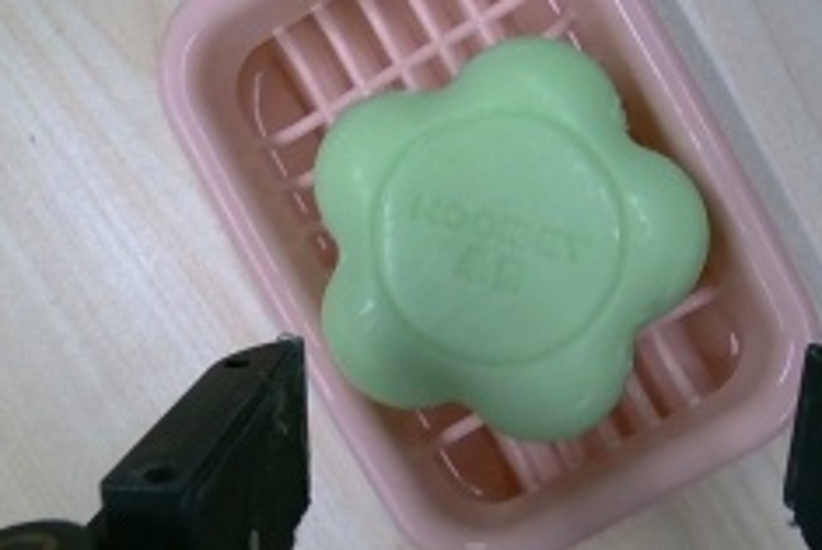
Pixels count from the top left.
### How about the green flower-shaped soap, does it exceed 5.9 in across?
Nope.

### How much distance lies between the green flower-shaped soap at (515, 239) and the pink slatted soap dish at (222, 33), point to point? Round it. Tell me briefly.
~3 in

